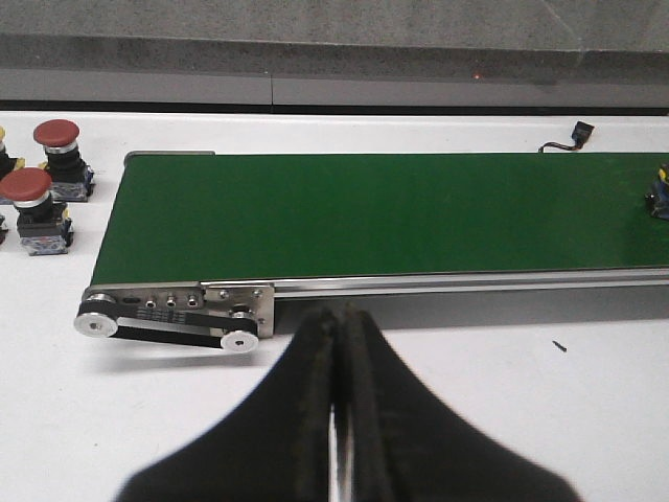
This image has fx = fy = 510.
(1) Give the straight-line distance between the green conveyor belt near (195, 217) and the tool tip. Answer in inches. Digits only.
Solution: 12.8
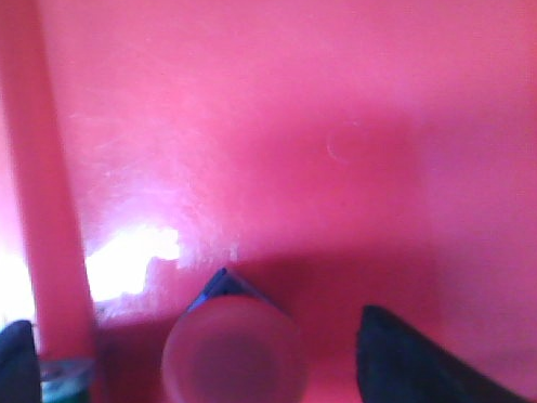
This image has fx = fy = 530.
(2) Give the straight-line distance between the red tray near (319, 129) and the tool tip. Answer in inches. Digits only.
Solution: 4.8
